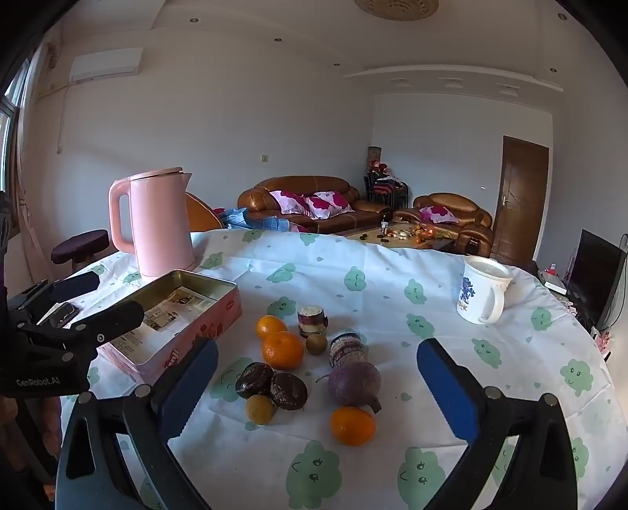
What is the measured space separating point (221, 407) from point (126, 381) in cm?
13.1

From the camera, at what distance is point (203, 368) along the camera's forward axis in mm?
89

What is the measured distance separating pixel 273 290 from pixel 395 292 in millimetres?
229

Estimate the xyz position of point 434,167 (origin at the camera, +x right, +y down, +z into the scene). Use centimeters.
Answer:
(207.9, -181.8, 361.3)

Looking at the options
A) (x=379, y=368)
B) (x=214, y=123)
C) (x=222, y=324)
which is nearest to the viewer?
(x=379, y=368)

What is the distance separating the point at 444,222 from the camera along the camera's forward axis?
3013 mm

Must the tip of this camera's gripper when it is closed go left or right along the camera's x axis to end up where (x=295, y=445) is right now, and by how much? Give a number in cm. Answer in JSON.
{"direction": "left", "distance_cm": 2.0}

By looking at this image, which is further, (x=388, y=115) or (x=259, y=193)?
(x=388, y=115)

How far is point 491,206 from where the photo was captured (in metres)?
3.129

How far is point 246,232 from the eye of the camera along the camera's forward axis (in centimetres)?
55.3

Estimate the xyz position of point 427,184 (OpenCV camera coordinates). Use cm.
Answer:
(198.0, -152.6, 379.8)

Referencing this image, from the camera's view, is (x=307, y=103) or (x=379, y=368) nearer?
(x=379, y=368)

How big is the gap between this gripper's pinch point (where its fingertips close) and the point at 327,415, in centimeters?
12.7

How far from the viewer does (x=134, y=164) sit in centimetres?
170.3

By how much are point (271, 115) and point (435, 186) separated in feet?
9.670

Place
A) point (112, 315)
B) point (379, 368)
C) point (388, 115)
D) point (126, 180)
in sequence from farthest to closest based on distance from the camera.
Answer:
point (388, 115) → point (126, 180) → point (379, 368) → point (112, 315)

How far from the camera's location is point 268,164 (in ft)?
9.451

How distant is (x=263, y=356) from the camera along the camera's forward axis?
0.832ft

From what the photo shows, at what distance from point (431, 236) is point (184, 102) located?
9.460 ft

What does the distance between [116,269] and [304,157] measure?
10.765 feet

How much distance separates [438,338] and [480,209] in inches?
148.52

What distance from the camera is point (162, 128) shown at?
177.9 centimetres

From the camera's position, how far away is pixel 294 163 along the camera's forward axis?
318.3cm

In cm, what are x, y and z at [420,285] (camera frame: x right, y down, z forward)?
(20.6, 3.0, 44.5)

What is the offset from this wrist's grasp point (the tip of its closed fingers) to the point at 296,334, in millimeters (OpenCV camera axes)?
(-29, 50, 190)

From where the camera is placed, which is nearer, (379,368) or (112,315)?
(112,315)

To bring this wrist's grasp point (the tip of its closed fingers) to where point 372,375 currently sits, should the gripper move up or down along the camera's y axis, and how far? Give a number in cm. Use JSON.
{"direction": "down", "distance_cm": 5.9}
